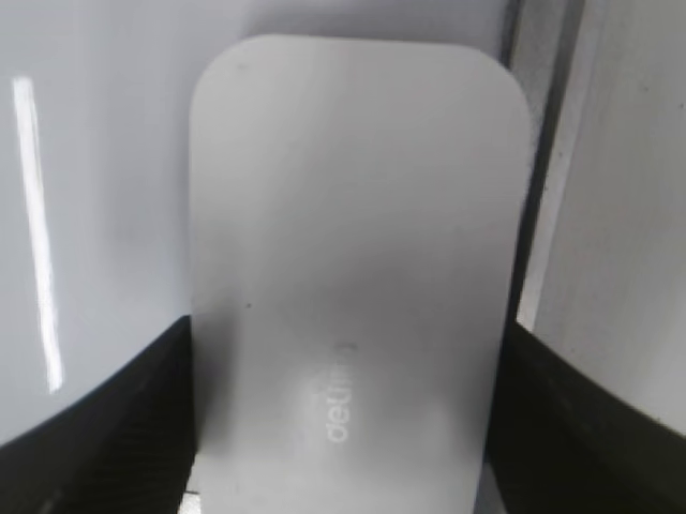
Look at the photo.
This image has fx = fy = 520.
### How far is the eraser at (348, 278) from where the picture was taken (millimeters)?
Looks like 100 mm.

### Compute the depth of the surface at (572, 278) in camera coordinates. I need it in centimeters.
Maybe 15 cm.

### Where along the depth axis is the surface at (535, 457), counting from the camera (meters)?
Somewhere near 0.09 m.

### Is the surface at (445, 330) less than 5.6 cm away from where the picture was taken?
No

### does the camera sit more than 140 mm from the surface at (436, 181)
No

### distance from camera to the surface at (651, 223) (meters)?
The surface at (651, 223) sits about 0.14 m away.

